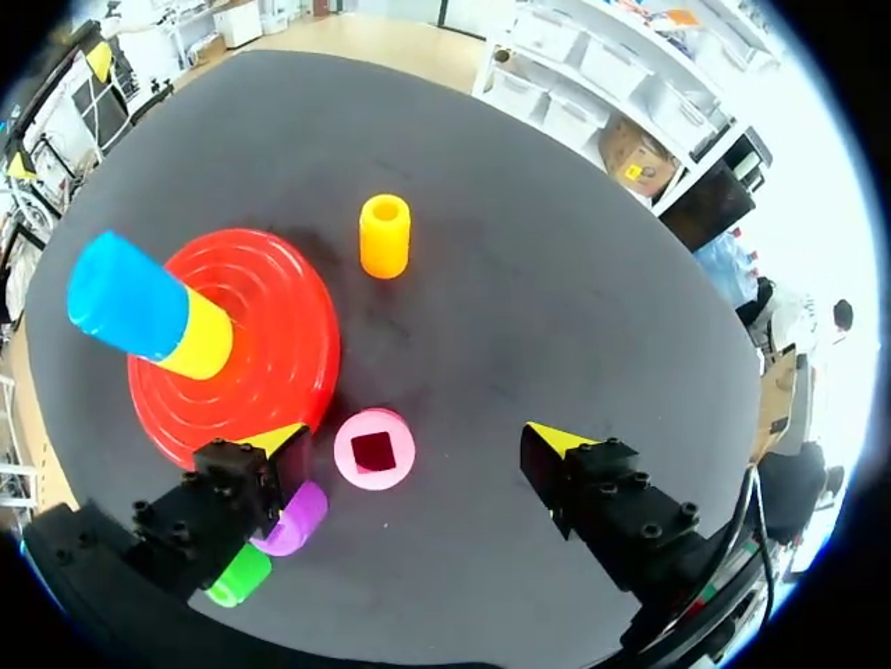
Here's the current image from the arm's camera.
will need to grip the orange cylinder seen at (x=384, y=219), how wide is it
Approximately 1.1 in.
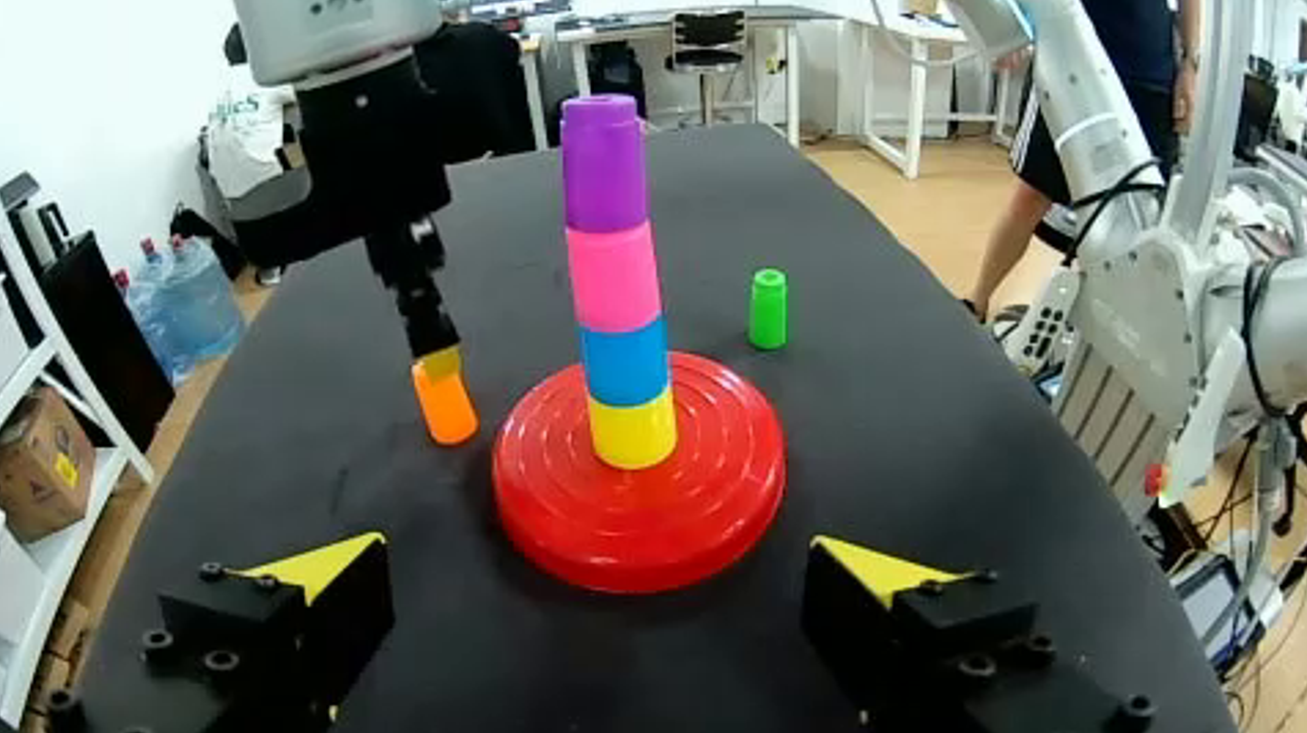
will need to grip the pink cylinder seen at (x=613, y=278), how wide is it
Approximately 1.4 in.
